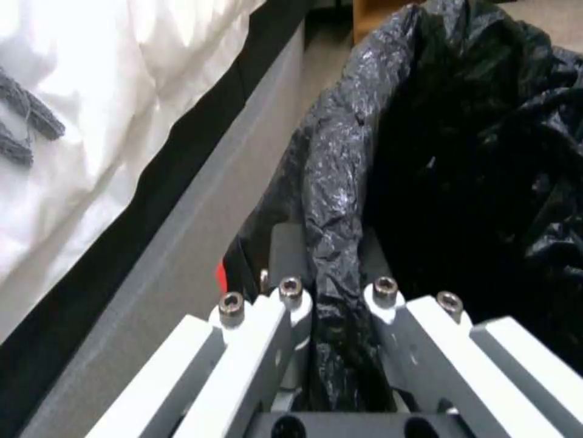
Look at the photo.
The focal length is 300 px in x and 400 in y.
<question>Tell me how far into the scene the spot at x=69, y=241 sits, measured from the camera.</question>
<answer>27.1 centimetres</answer>
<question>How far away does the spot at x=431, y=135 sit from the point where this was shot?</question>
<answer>17.4 centimetres</answer>
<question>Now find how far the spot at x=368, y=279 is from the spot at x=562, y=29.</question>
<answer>129.5 centimetres</answer>
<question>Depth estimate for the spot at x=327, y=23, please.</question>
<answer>137.3 centimetres</answer>
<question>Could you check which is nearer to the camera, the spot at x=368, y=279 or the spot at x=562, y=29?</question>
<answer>the spot at x=368, y=279</answer>
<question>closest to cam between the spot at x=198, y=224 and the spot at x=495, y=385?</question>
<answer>the spot at x=495, y=385</answer>
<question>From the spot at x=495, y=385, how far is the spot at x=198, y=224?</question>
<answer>43.8 centimetres</answer>
